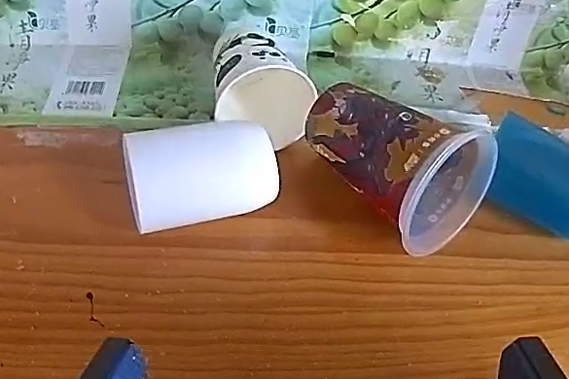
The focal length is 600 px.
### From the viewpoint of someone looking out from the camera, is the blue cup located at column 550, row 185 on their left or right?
right

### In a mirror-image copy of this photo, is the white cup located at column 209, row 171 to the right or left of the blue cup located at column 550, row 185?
right

